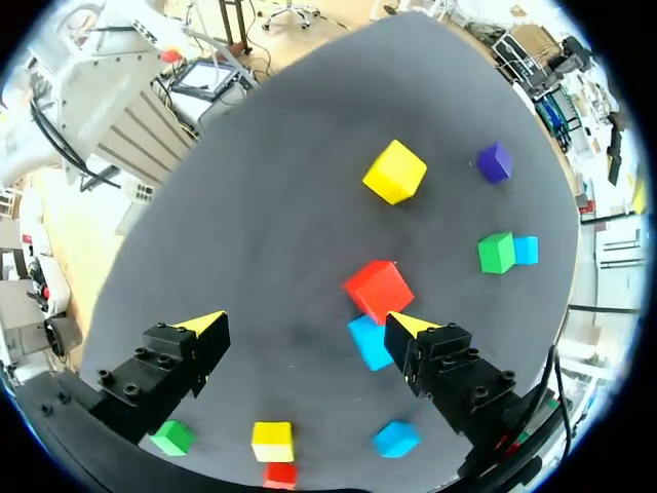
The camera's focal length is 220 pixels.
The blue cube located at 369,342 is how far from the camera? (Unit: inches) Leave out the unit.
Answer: 4.7
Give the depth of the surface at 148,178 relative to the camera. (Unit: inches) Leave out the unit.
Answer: 14.4
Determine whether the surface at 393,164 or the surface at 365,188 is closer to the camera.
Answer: surface at 393,164
